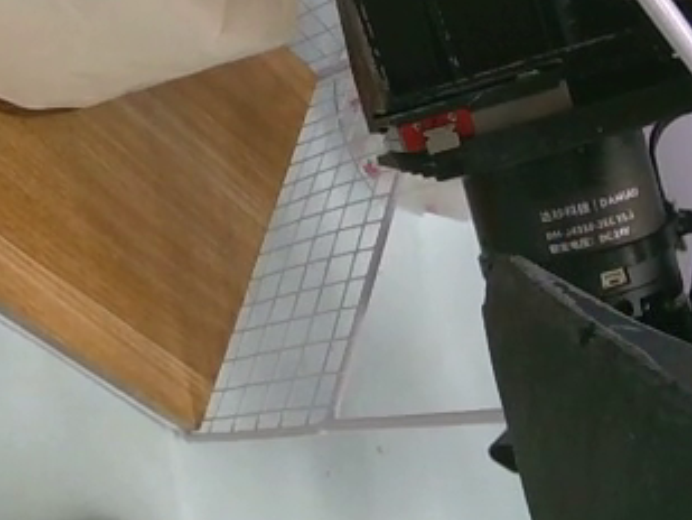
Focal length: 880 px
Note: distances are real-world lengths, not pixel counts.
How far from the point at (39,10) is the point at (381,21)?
about 10.3 centimeters
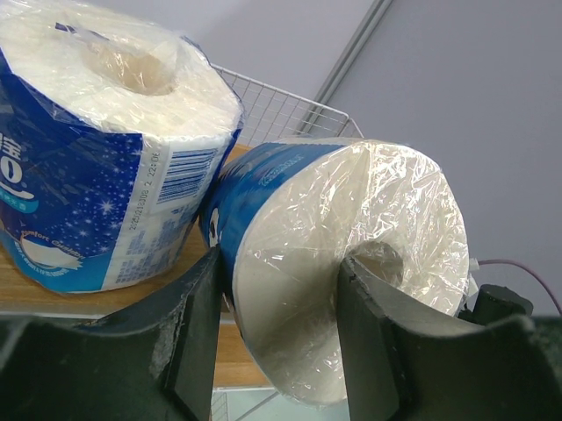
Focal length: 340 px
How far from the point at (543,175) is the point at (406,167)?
about 62.1 centimeters
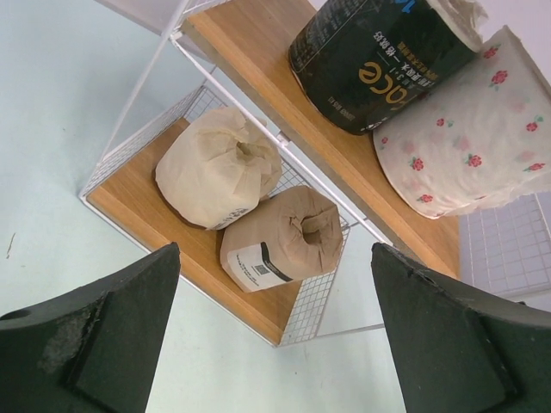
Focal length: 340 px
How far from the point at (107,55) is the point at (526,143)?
about 50.6 centimeters
